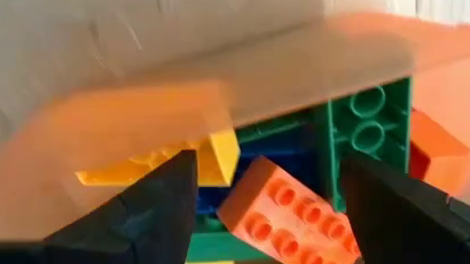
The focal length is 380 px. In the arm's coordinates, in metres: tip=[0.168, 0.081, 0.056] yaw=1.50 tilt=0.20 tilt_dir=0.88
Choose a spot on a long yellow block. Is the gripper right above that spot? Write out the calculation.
Long yellow block: at (217, 150)
Where the gripper would land: (234, 83)
Error right in the picture ~ -0.014 m
Error up in the picture ~ -0.004 m
Picture right, in the arm's axes = (cos(yaw), sin(yaw)) = (cos(1.50), sin(1.50)) = (0.071, 0.997)
Picture up, in the arm's axes = (-sin(yaw), cos(yaw)) = (-0.997, 0.071)
Move = error right * picture right + error up * picture up = -0.014 * (0.071, 0.997) + (-0.004) * (-0.997, 0.071) = (0.003, -0.014) m
Goal = tip + move = (0.168, 0.081) + (0.003, -0.014) = (0.171, 0.067) m
Distance to move = sqrt(0.003**2 + (-0.014)**2) = 0.014 m
Lined up (within 0.02 m)? 0.014 < 0.02, so yes
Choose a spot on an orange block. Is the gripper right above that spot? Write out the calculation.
Orange block: at (275, 214)
Where the gripper would land: (234, 83)
Error right in the picture ~ 0.010 m
Error up in the picture ~ -0.037 m
Picture right, in the arm's axes = (cos(yaw), sin(yaw)) = (cos(1.50), sin(1.50)) = (0.071, 0.997)
Picture up, in the arm's axes = (-sin(yaw), cos(yaw)) = (-0.997, 0.071)
Move = error right * picture right + error up * picture up = 0.010 * (0.071, 0.997) + (-0.037) * (-0.997, 0.071) = (0.038, 0.007) m
Goal = tip + move = (0.168, 0.081) + (0.038, 0.007) = (0.206, 0.088) m
Distance to move = sqrt(0.038**2 + 0.007**2) = 0.039 m
Lined up (within 0.02 m)? 0.039 >= 0.02, so no
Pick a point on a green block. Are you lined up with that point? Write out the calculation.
Green block: at (362, 121)
Where the gripper would land: (234, 83)
Error right in the picture ~ 0.041 m
Error up in the picture ~ 0.001 m
Picture right, in the arm's axes = (cos(yaw), sin(yaw)) = (cos(1.50), sin(1.50)) = (0.071, 0.997)
Picture up, in the arm's axes = (-sin(yaw), cos(yaw)) = (-0.997, 0.071)
Move = error right * picture right + error up * picture up = 0.041 * (0.071, 0.997) + 0.001 * (-0.997, 0.071) = (0.002, 0.041) m
Goal = tip + move = (0.168, 0.081) + (0.002, 0.041) = (0.170, 0.122) m
Distance to move = sqrt(0.002**2 + 0.041**2) = 0.041 m
Lined up (within 0.02 m)? 0.041 >= 0.02, so no
